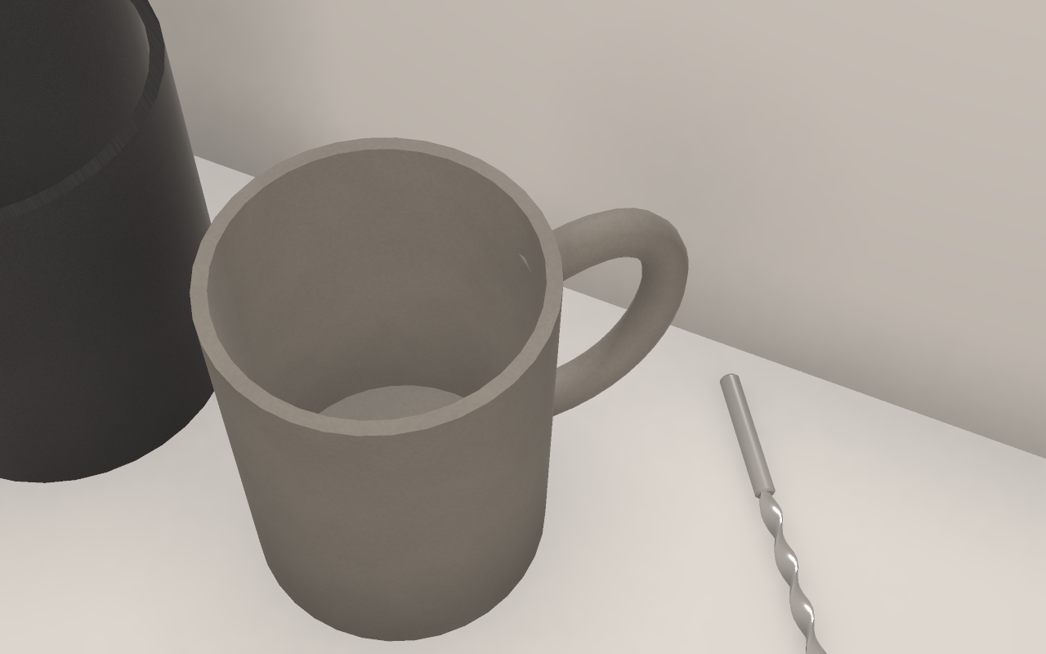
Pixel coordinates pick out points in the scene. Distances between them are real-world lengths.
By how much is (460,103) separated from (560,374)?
0.067 metres

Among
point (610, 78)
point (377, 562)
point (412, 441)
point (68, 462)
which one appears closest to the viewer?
point (412, 441)

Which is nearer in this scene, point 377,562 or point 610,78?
point 377,562

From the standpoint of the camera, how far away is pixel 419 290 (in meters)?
0.304

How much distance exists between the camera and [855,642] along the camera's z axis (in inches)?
12.03

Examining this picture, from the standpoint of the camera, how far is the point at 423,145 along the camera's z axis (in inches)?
10.51

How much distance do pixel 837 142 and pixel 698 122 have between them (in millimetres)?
30

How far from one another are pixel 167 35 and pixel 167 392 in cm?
9.2

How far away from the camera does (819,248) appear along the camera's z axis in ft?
1.011

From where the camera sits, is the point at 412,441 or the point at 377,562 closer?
the point at 412,441

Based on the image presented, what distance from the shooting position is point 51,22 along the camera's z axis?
1.013 feet

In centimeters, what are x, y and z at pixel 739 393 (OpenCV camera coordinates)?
(5.3, 1.6, 33.6)

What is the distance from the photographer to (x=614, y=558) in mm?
316

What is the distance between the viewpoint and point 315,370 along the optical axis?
0.317 meters

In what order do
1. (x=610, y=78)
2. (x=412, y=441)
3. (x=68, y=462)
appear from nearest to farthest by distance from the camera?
(x=412, y=441), (x=610, y=78), (x=68, y=462)

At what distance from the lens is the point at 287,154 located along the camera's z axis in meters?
0.364

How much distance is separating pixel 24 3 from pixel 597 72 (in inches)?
5.02

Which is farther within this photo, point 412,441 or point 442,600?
point 442,600

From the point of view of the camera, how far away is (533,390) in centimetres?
24.7

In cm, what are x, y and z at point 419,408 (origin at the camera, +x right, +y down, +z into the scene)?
(-2.5, 2.0, 33.3)

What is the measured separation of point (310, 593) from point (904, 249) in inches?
5.78

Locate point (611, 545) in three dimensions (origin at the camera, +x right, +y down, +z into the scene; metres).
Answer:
(0.020, 0.050, 0.317)

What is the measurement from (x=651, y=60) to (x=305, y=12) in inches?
3.34
